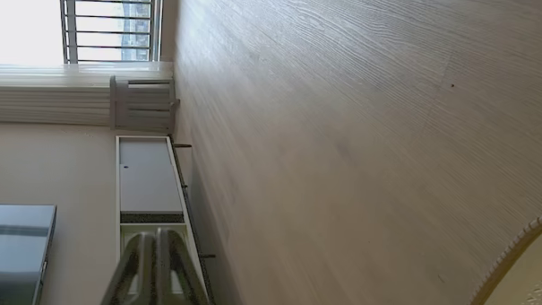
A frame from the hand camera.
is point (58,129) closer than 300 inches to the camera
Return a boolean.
True
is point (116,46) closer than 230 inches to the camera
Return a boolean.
True
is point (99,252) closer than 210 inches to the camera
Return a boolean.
True
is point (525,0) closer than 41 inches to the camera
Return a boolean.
True
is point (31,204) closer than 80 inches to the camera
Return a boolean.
False
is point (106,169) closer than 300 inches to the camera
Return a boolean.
True
